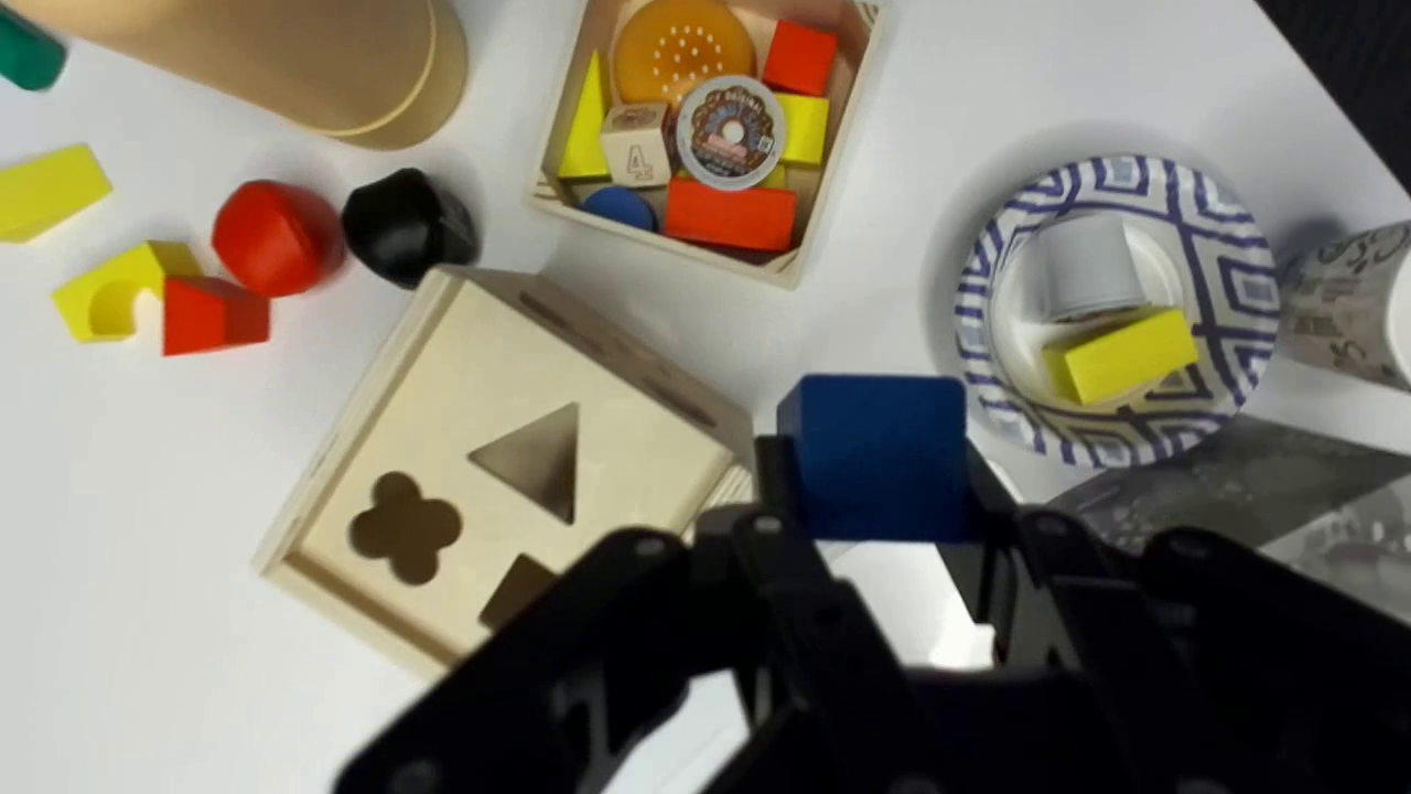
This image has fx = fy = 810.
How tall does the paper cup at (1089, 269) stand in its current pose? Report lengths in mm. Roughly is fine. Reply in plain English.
The paper cup at (1089, 269) rises 47 mm from the work surface.
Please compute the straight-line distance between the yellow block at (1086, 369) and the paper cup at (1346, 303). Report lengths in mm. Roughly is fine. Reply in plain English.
Taking depth into account, the yellow block at (1086, 369) and the paper cup at (1346, 303) are 104 mm apart.
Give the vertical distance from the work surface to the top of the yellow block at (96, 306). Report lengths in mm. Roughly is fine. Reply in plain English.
The top of the yellow block at (96, 306) is 31 mm above the work surface.
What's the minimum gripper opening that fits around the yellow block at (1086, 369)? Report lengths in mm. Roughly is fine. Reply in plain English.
A grasp on the yellow block at (1086, 369) requires a jaw opening of about 30 mm.
